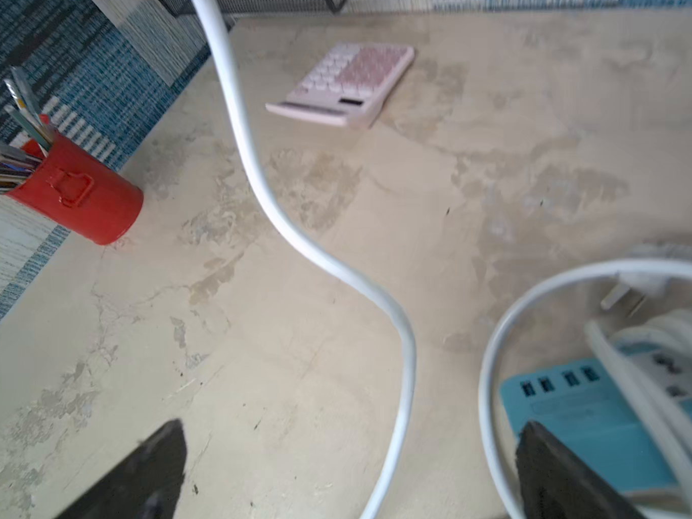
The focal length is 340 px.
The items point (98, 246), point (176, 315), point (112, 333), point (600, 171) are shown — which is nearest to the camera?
point (600, 171)

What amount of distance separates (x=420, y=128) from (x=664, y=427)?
0.285m

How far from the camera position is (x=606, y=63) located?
29.3 cm

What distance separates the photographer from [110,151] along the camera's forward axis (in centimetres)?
60.4

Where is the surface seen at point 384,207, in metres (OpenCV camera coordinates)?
(0.037, -0.046, 0.319)

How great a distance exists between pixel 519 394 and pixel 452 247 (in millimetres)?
121

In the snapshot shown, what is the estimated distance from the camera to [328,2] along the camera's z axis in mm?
339

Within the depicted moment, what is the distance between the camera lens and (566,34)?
0.322 m

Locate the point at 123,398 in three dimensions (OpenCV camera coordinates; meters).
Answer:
(-0.221, 0.129, 0.347)

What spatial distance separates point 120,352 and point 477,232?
0.383m

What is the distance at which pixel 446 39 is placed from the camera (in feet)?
1.261

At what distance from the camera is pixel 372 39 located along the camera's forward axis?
1.443 ft

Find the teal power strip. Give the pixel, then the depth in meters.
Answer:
(608,425), 0.149 meters

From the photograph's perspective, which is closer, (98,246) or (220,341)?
(220,341)

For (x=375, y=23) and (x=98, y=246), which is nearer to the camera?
(x=375, y=23)

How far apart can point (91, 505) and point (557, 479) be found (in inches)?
3.91

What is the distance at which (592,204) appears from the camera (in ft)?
0.815

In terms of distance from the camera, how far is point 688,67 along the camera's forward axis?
0.263 metres
